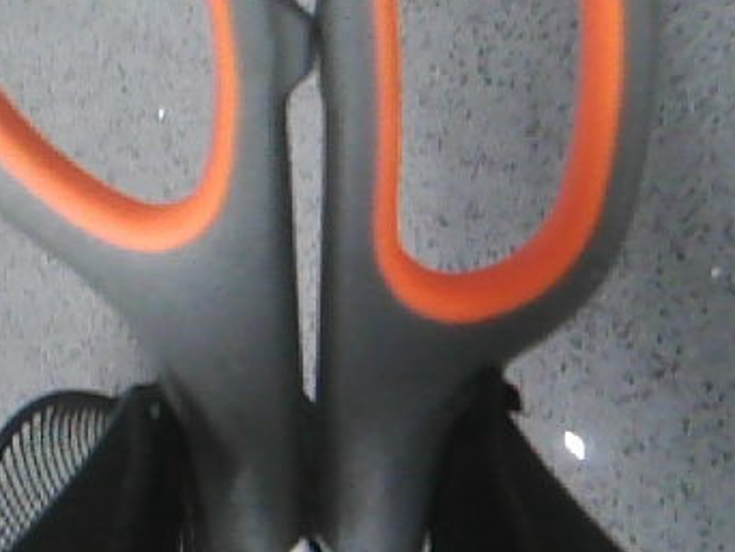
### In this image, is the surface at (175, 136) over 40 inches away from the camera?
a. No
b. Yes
a

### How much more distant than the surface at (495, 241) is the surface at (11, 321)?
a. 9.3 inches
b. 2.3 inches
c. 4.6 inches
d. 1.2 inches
c

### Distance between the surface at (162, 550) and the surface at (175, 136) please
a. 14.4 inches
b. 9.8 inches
a

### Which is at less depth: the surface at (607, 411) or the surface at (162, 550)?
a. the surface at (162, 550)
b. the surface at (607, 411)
a

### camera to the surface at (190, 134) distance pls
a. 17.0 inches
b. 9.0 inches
a

